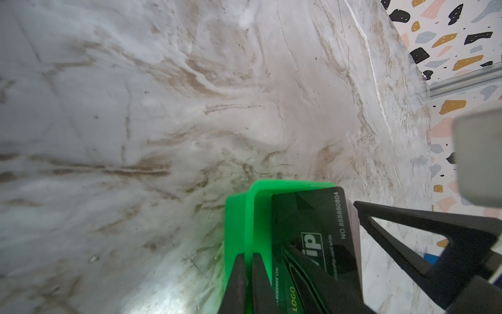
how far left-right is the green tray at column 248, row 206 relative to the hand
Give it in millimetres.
1 right
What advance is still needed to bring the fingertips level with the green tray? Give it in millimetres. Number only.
12
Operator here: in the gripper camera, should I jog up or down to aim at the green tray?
up
